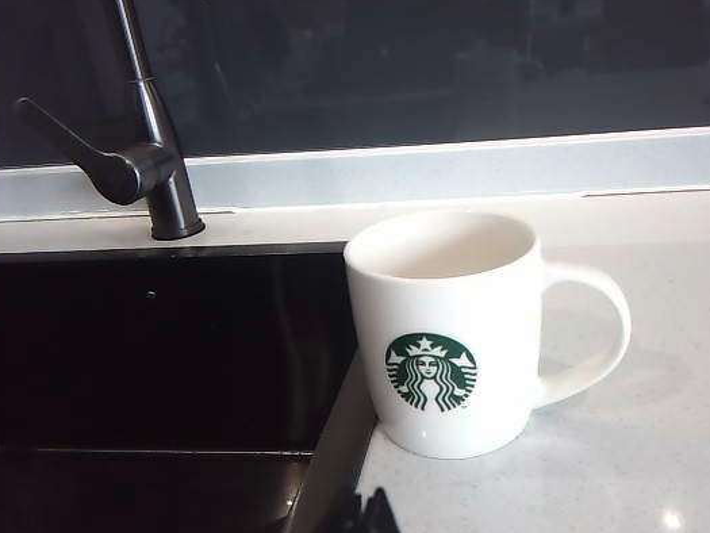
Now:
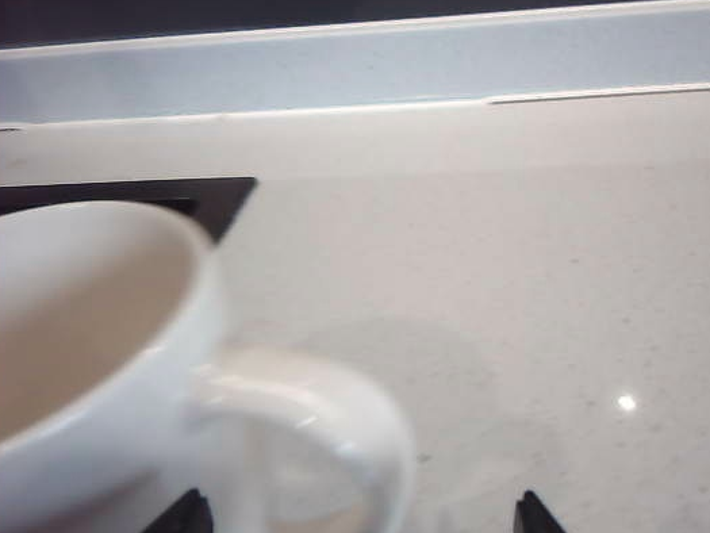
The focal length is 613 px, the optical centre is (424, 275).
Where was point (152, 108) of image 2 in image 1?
[333, 199]
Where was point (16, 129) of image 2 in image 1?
[232, 212]
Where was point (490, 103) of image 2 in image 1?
[582, 196]
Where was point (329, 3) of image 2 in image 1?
[468, 128]
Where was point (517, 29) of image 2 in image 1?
[603, 145]
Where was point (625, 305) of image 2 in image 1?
[708, 302]
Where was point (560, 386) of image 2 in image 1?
[676, 339]
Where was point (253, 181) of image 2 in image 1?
hidden
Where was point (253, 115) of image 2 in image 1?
[407, 204]
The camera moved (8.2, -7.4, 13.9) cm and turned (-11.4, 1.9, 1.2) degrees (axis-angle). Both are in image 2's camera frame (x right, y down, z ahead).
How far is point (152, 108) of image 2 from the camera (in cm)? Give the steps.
Match in image 1: (333, 199)
Lens distortion: small
With the camera's turn undone = (333, 199) rotated by (11.4, -1.9, -1.2) degrees = (304, 72)
Parallax in x = 304 - 152 = 152 px
Pixels from centre = 304 - 424 = -120 px
Depth = (focal length * move right - pixels from centre * move ahead) / parallax = (613 * 8.2 - (-120) * 13.9) / 152 = (5026.6 - (-1668)) / 152 = 6694.6 / 152 = 44.0 cm
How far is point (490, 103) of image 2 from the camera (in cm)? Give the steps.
Match in image 1: (582, 196)
Lens distortion: small
With the camera's turn undone = (582, 196) rotated by (11.4, -1.9, -1.2) degrees = (564, 65)
Parallax in x = 564 - 490 = 74 px
Pixels from centre = 564 - 424 = 140 px
Depth = (focal length * move right - pixels from centre * move ahead) / parallax = (613 * 8.2 - 140 * 13.9) / 74 = (5026.6 - 1946) / 74 = 3080.6 / 74 = 41.6 cm
